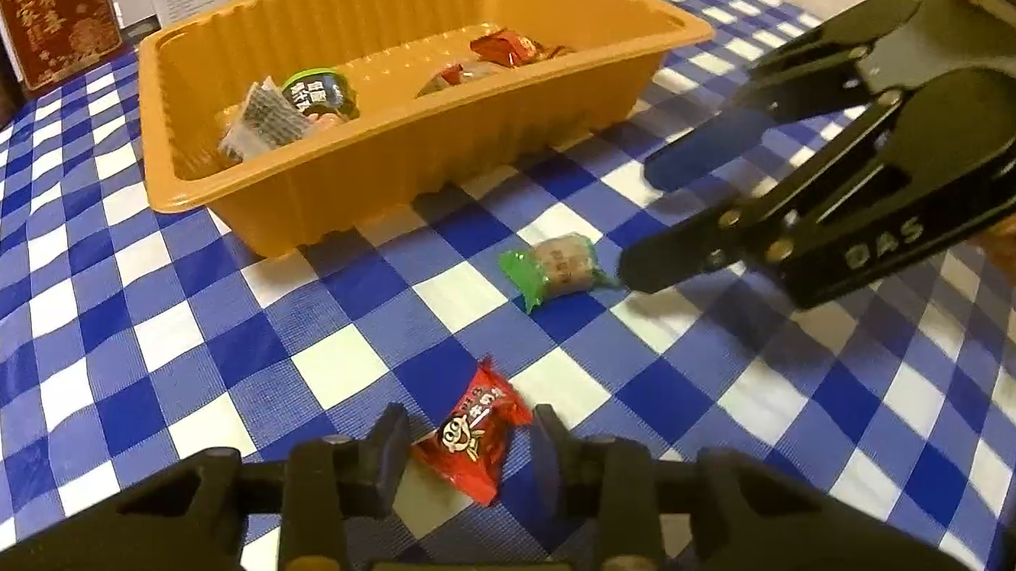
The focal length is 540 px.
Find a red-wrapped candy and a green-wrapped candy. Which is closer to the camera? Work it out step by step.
Red-wrapped candy: pixel (476, 442), depth ≈ 15.2 cm
Green-wrapped candy: pixel (556, 269), depth ≈ 20.4 cm
Compare the depths: 15.2 < 20.4
Answer: red-wrapped candy
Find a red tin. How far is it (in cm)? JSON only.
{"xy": [50, 1], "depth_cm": 31.8}
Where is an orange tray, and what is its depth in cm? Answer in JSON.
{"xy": [660, 19], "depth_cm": 25.7}
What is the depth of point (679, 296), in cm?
20.9
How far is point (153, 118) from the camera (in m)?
0.20
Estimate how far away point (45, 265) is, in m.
0.22
